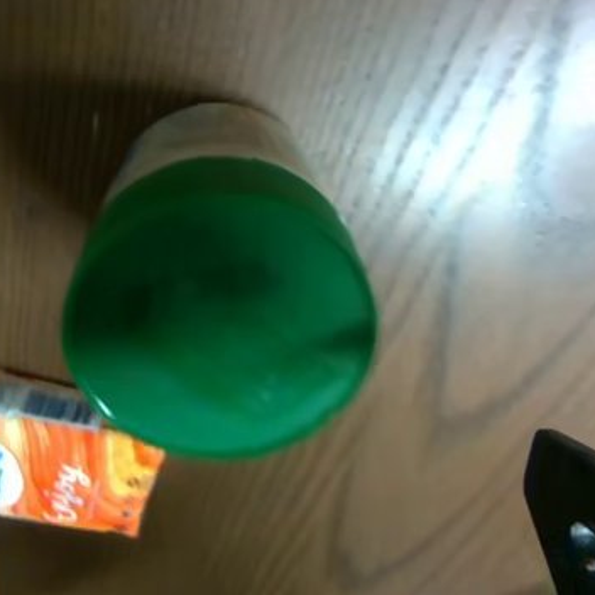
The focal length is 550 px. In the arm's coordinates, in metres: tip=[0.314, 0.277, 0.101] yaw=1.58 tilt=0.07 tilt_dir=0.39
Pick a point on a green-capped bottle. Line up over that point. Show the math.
Green-capped bottle: pixel (217, 316)
Where the gripper would land: (244, 408)
Gap right in the image ≈ -0.005 m
Gap up in the image ≈ 0.021 m
Image right, in the arm's axes = (cos(yaw), sin(yaw)) = (cos(1.58), sin(1.58)) = (-0.009, 1.000)
Image up, in the arm's axes = (-sin(yaw), cos(yaw)) = (-1.000, -0.009)
Move = gap right × image right + gap up × image up = -0.005 × (-0.009, 1.000) + 0.021 × (-1.000, -0.009) = (-0.021, -0.005) m
Target = tip + move = (0.314, 0.277) + (-0.021, -0.005) = (0.293, 0.272) m
Length of the move = √((-0.021)² + (-0.005)²) = 0.022 m
Lined up before moving (within 0.02 m)? 0.022 ≥ 0.02, so no
